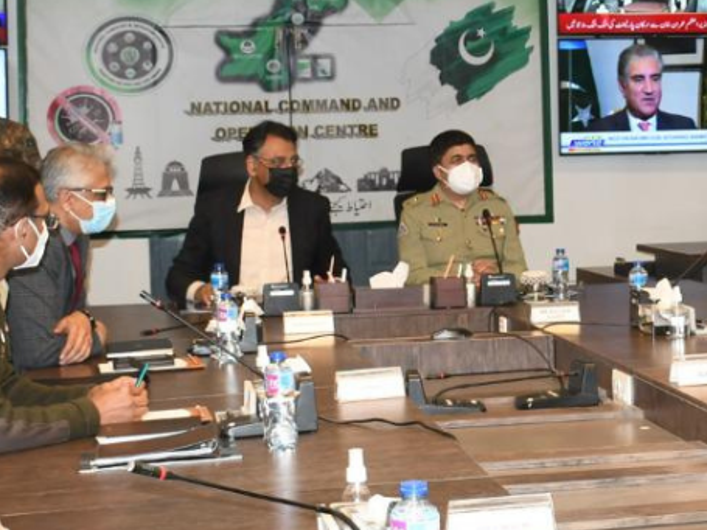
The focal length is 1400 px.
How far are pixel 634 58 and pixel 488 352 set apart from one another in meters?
4.24

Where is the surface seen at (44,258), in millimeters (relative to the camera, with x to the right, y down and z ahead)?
(-889, -18, 4084)

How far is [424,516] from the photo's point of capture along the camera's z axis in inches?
62.5

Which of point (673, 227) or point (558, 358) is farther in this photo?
point (673, 227)

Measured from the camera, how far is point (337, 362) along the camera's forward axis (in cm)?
369

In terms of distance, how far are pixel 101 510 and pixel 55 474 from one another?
0.31m

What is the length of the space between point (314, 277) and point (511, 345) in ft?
4.86

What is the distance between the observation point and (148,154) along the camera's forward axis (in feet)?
25.8

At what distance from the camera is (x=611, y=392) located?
3.61 meters

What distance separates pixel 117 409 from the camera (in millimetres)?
2879

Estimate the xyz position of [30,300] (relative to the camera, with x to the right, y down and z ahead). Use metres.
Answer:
(-0.89, 0.10, 3.90)

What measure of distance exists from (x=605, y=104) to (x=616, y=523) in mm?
5877

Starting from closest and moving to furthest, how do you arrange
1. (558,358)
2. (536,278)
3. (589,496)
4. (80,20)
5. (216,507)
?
(216,507)
(589,496)
(558,358)
(536,278)
(80,20)

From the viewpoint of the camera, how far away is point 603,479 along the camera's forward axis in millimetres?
2726

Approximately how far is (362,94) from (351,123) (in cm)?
18

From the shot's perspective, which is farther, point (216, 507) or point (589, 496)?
point (589, 496)

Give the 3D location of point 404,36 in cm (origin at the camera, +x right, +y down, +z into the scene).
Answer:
(29, -130, 799)

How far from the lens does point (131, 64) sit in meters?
7.84

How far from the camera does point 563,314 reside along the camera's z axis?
441 cm

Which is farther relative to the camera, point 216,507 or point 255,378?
point 255,378

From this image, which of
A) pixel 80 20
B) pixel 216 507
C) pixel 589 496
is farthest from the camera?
pixel 80 20

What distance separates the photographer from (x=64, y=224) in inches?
174

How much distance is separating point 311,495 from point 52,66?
596 centimetres
